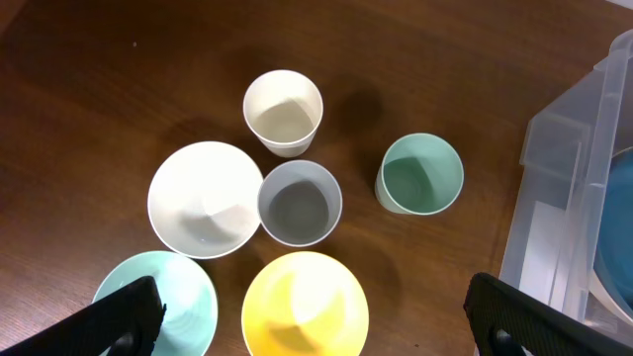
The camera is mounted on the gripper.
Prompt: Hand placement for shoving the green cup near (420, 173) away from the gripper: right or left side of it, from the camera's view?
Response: left

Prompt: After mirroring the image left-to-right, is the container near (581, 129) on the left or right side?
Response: left

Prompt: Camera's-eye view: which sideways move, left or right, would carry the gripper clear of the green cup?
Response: left

